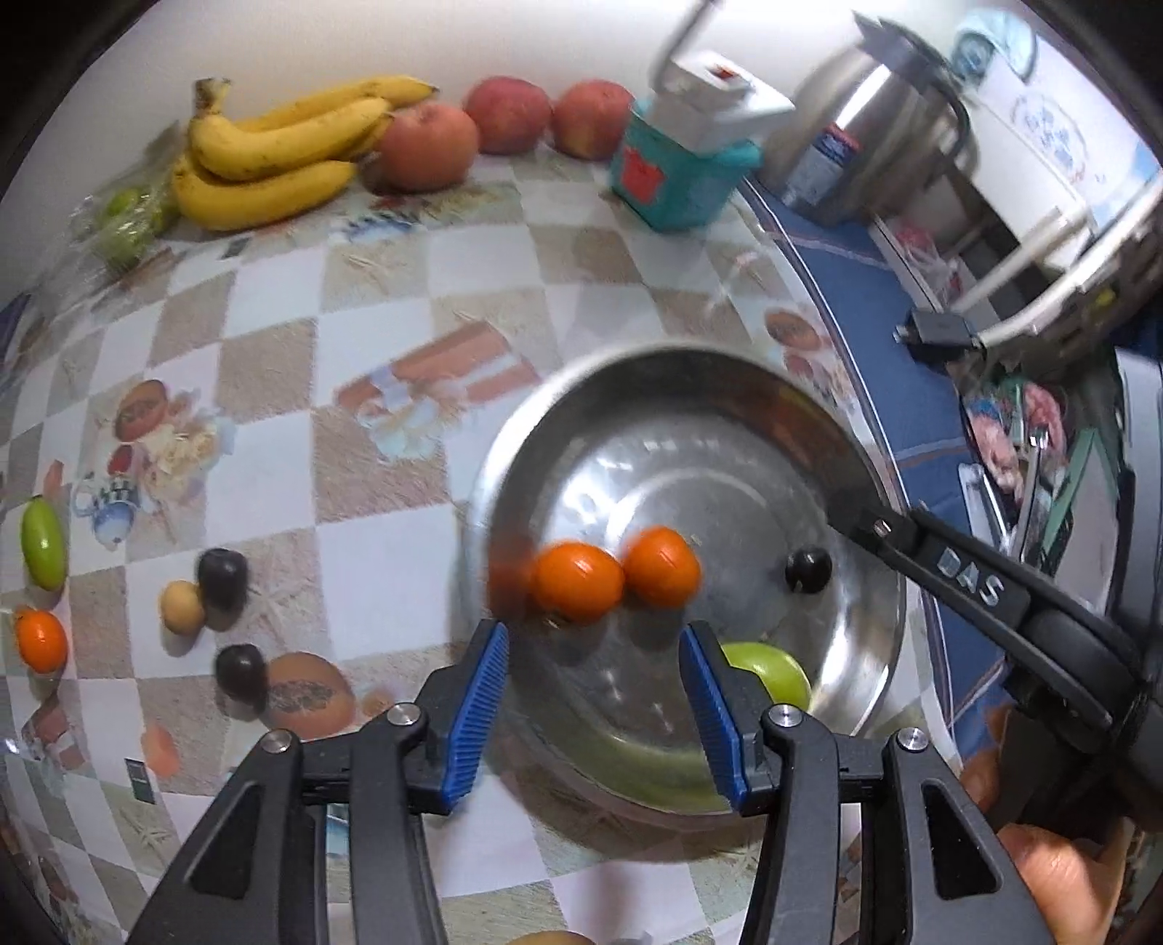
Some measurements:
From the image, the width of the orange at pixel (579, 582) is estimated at 1.4 inches.
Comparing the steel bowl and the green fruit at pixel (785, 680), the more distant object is the steel bowl.
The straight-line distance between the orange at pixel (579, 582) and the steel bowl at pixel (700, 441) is 4.4 inches.
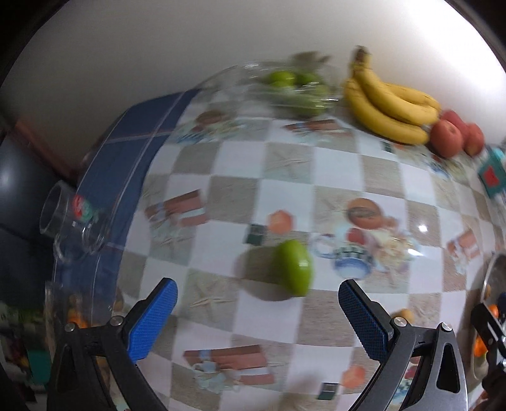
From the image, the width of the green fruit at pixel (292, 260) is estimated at 1.3 inches.
